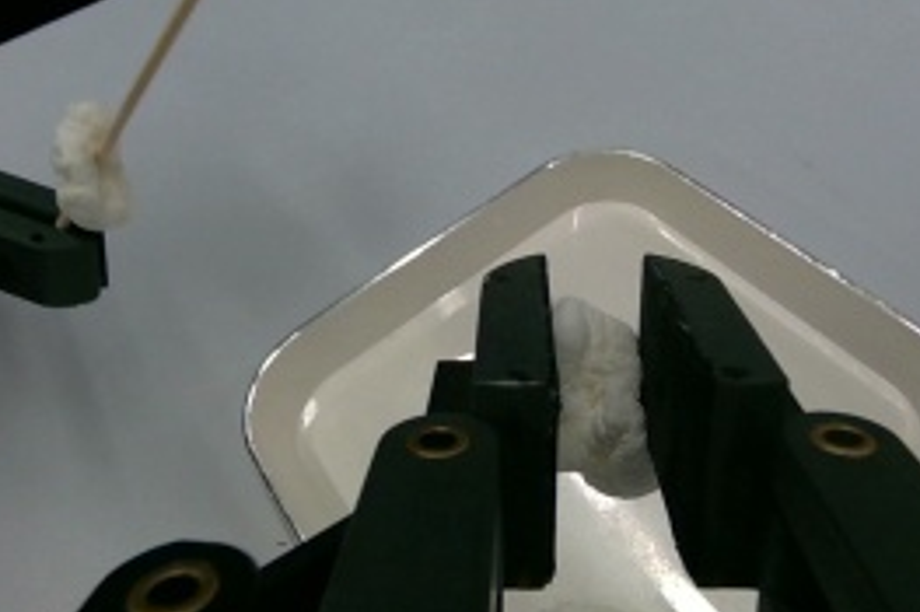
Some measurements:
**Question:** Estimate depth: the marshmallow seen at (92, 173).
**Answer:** 0.168 metres

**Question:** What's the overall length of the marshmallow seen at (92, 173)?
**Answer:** 0.029 metres

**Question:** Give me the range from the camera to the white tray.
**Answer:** 0.257 metres

